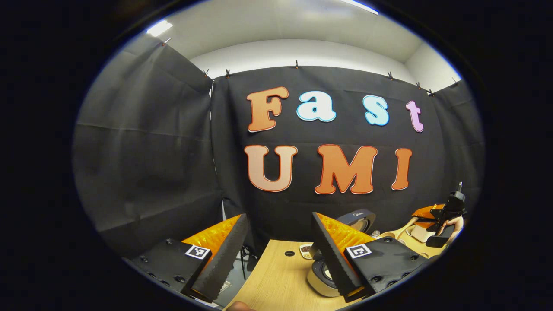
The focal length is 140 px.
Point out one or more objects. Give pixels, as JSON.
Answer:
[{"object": "rice cooker", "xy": [322, 278]}, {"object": "wooden table", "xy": [276, 276]}, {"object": "wooden spoon", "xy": [399, 231]}]

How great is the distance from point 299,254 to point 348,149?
2.348 ft

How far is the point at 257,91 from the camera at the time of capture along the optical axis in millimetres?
803

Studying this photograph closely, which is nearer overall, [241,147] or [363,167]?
[363,167]

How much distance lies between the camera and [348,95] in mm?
682

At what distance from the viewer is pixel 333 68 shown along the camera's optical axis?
698 millimetres

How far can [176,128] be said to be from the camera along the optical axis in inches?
22.12

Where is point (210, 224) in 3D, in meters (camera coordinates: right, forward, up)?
(-0.411, 0.692, -0.475)

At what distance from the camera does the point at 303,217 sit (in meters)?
0.749

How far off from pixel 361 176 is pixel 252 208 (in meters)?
0.725

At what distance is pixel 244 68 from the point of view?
2.745 feet

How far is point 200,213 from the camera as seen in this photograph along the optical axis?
63.3 cm

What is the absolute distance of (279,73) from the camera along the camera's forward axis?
77.5cm

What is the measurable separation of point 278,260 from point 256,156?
0.688 meters

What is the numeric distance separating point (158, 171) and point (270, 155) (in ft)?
1.961

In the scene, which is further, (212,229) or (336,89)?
(336,89)

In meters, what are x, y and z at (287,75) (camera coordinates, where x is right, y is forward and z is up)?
(0.072, 0.764, 0.611)

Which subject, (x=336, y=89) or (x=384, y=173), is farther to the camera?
(x=336, y=89)
